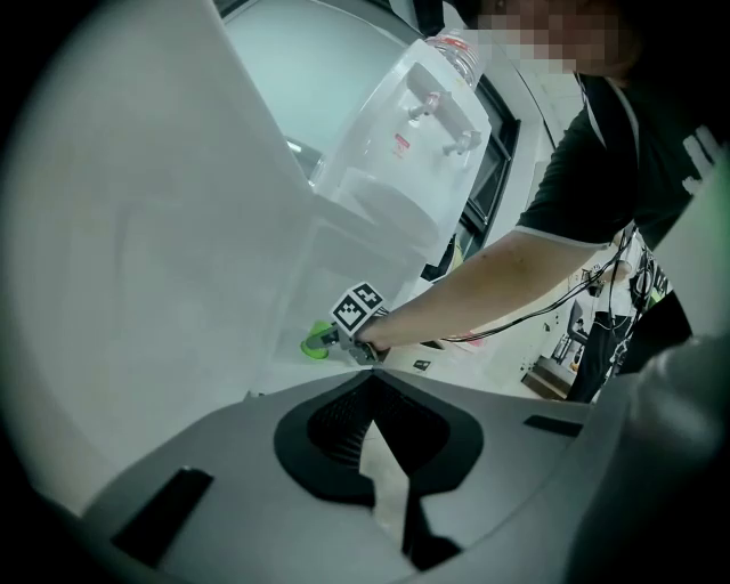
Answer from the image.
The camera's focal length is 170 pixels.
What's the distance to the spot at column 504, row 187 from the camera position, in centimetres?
Roughly 118.9 centimetres.
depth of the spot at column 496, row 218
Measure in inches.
Roughly 48.1 inches.
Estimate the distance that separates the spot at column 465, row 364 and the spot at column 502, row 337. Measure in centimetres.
Roughly 36.8 centimetres.
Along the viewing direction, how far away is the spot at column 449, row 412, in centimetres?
Roughly 6.0 centimetres.
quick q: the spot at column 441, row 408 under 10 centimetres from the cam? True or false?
True.
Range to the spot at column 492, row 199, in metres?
Roughly 1.266 metres.
